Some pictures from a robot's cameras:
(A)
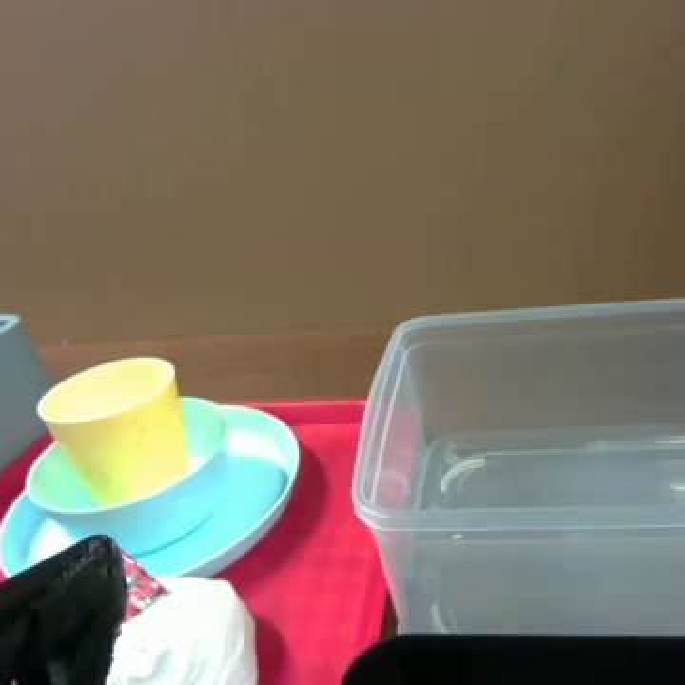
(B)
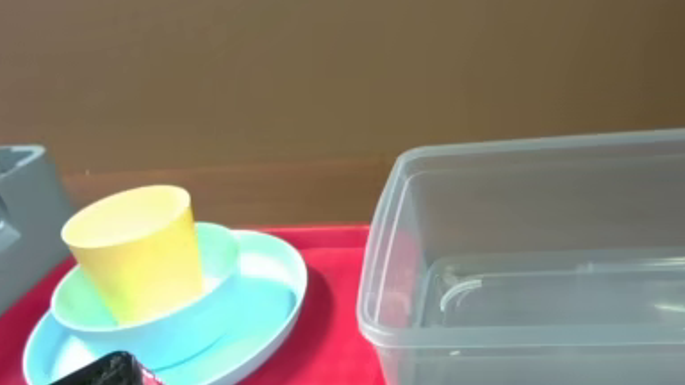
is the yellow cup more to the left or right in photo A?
Left.
